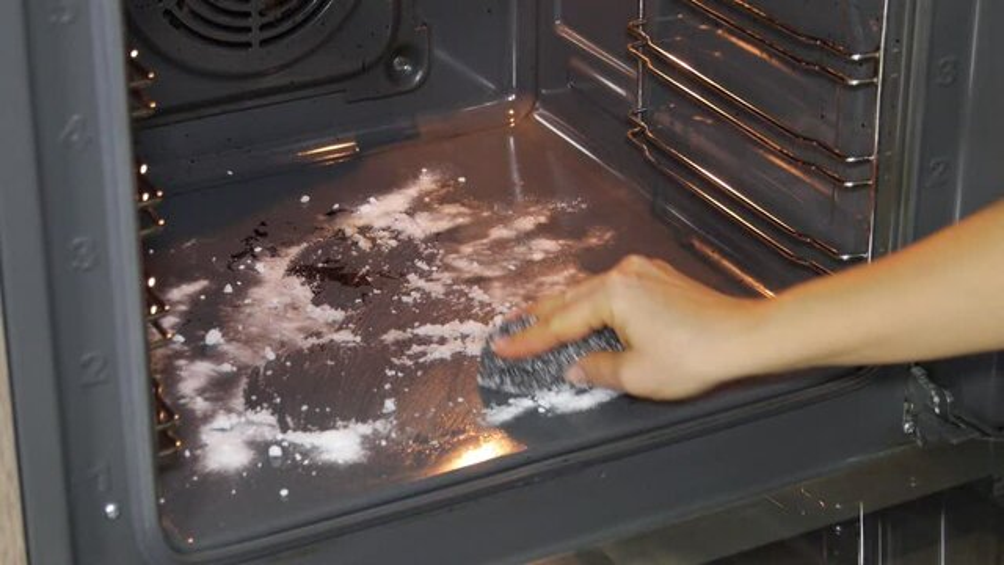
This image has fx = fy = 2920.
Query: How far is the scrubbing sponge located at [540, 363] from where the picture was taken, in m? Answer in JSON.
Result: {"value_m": 1.79}
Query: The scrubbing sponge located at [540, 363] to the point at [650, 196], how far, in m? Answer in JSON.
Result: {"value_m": 0.29}
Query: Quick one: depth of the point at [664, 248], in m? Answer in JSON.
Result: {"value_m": 1.98}
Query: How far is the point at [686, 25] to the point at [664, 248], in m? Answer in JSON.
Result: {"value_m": 0.15}
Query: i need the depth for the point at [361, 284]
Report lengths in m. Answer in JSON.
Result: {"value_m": 1.93}
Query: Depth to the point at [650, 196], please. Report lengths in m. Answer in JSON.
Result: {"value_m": 2.05}
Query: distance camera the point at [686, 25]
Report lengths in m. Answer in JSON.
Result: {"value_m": 1.99}
